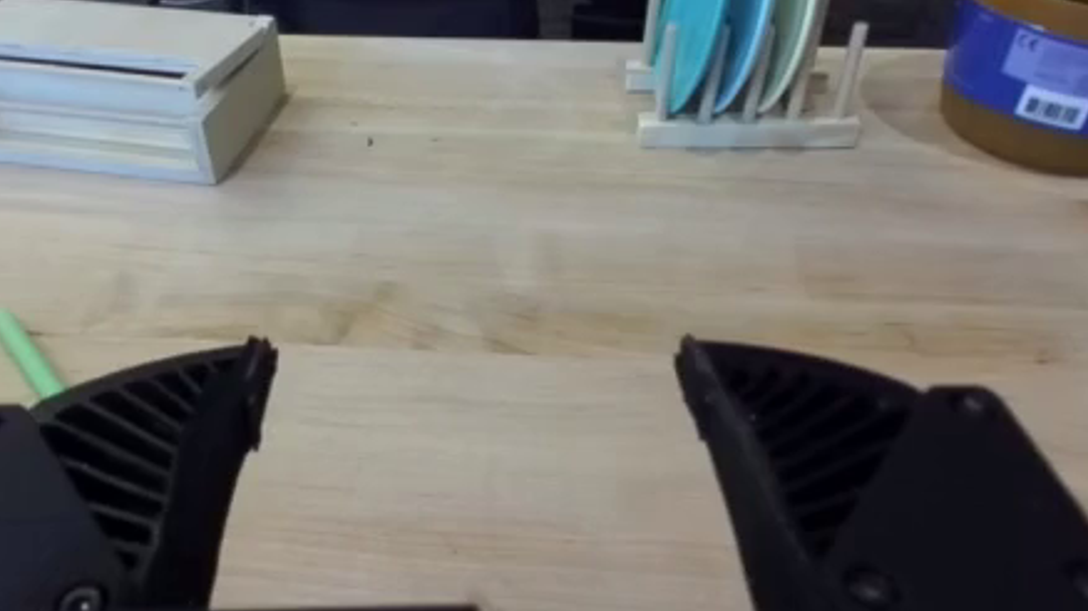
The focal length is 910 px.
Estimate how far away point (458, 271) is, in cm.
44.3
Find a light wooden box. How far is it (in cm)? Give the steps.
Pixel: (85, 85)
Opposite edges: (79, 169), (95, 3)
Apparent size = √((95 - 79)² + (169 - 3)²) = 167 px
Actual size ≈ 10.1 cm
Depth = focal length × actual size / apparent size = 910 × 10.1 / 167 = 55.0 cm
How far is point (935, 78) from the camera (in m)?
0.587
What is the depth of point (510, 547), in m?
0.326
